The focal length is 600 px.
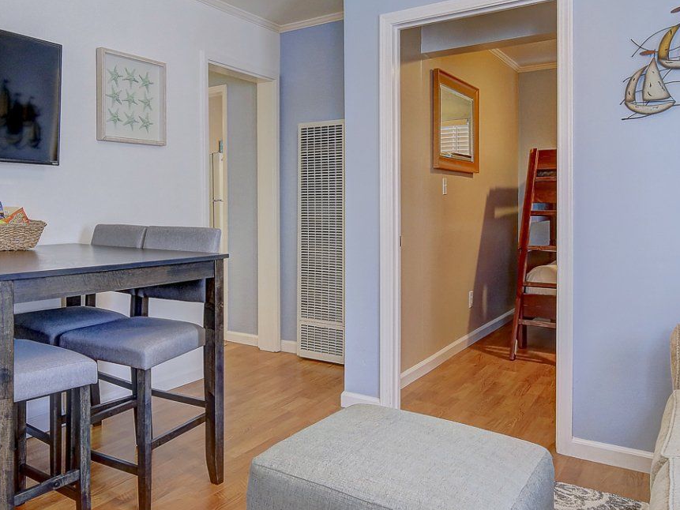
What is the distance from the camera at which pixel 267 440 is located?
2.77m

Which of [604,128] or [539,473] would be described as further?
[604,128]

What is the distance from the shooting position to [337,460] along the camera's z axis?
4.88ft

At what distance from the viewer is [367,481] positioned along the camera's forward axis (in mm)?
1412

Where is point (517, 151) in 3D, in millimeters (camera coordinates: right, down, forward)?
(1589, -998, 5979)

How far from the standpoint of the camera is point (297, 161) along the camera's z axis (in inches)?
168

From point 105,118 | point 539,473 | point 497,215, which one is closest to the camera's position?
point 539,473

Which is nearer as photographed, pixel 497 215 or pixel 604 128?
pixel 604 128

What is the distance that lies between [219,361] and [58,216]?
3.74 ft

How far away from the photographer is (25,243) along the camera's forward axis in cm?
223

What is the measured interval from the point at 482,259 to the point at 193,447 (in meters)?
3.26

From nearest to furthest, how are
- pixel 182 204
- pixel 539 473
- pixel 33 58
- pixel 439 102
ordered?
pixel 539 473
pixel 33 58
pixel 182 204
pixel 439 102

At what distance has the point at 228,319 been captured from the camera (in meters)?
4.78

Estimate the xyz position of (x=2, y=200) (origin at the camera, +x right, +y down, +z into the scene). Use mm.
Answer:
(-1498, -242, 2414)

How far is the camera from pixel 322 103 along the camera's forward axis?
4.15m

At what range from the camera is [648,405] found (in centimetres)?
274

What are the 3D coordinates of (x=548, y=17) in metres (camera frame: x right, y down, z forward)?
(1.13, -1.36, 3.60)

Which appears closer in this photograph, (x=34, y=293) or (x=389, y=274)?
(x=34, y=293)

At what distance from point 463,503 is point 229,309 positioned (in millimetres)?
3543

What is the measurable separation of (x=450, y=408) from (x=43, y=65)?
2.70 meters

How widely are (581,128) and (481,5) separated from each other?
727mm

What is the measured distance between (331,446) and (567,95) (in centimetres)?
195

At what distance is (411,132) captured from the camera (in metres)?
3.70
